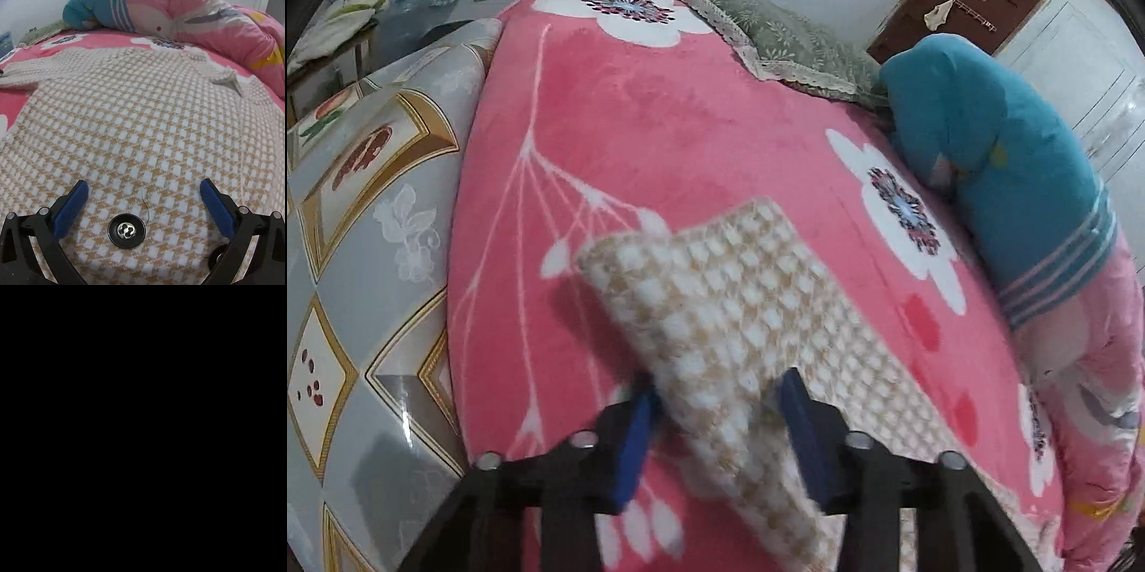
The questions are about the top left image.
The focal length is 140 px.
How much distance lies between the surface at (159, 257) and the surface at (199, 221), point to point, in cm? 4.4 cm.
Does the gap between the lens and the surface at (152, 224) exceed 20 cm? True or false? False.
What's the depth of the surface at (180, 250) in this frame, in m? 0.081 m.
